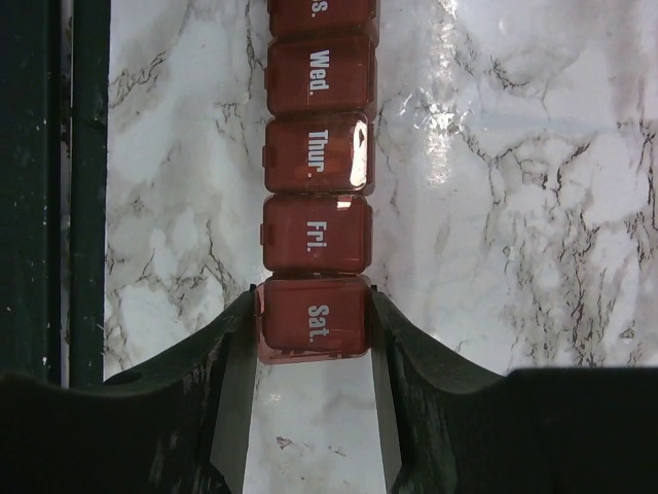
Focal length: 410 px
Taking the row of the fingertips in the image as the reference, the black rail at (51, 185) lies above it.
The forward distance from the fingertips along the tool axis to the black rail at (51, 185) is 0.096 metres.
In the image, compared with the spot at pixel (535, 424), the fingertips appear higher.
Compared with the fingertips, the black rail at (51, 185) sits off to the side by 0.154 metres left.
